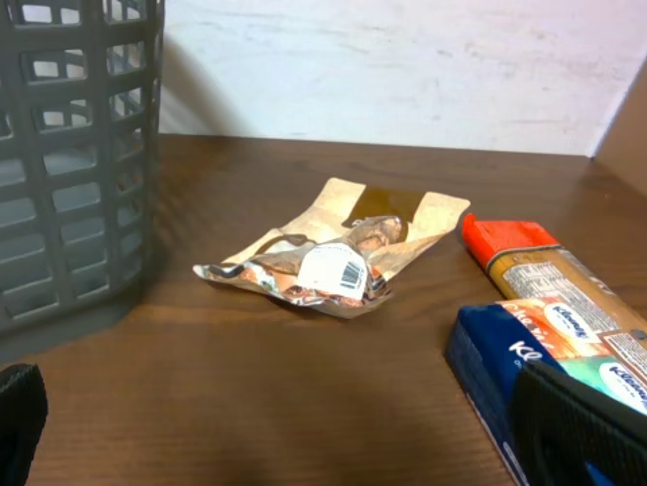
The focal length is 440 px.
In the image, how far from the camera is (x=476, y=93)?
0.622m

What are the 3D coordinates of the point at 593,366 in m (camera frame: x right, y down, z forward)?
(0.151, 0.069, 0.261)

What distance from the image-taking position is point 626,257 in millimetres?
484

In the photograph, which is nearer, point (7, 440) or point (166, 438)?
point (7, 440)

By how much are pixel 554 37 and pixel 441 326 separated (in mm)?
456

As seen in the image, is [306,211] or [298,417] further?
[306,211]

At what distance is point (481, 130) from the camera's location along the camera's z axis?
0.657m

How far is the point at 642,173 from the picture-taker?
62.7cm

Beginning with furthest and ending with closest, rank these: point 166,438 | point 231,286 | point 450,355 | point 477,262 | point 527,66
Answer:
point 527,66
point 477,262
point 231,286
point 450,355
point 166,438

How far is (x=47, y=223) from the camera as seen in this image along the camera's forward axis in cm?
21.6

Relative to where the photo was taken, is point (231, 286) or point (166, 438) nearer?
point (166, 438)

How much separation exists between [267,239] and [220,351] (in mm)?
134

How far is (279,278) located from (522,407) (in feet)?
0.786

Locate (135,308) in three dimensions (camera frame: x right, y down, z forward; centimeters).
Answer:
(-14.2, 4.9, 31.6)

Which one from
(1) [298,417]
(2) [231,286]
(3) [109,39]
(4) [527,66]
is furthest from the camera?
(4) [527,66]

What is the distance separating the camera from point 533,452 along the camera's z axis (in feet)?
0.297

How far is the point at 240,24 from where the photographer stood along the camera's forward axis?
0.521 m

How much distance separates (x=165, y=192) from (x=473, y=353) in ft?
1.104

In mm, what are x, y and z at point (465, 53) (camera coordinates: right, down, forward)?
(183, -246, 586)

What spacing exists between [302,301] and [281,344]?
0.121 feet

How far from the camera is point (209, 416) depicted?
0.257m

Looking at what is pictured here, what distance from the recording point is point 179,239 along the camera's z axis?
392 mm

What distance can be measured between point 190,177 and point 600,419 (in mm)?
472
